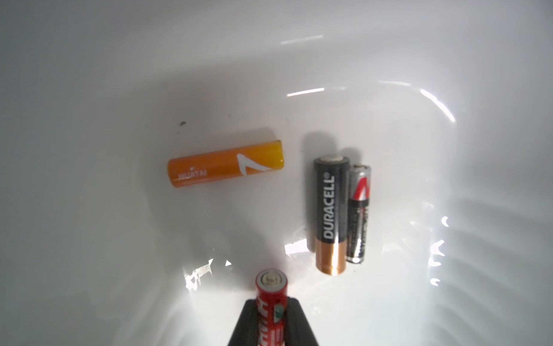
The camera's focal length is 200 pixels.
Please tell me the depth of point (213, 166) as seen from the camera. Report lengths in inches.
3.0

What depth would a depth sensor at the camera report for the red cylindrical battery located at (271, 282), in inches?
3.2

Give the depth of point (174, 165) relative to the camera. Report lengths in inches.
3.0

